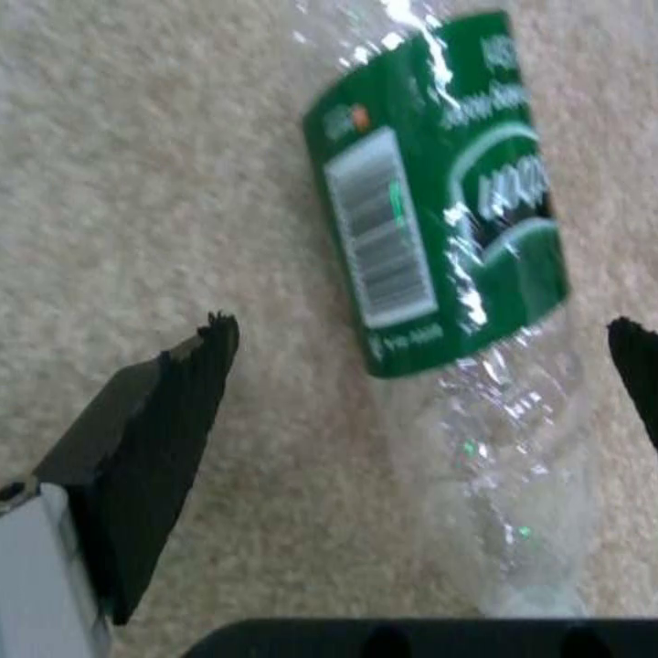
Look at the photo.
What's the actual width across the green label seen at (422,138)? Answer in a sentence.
For the green label seen at (422,138), the width is 5.2 centimeters.
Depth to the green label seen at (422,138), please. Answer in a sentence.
The distance between the lens and the green label seen at (422,138) is 9.5 centimeters.
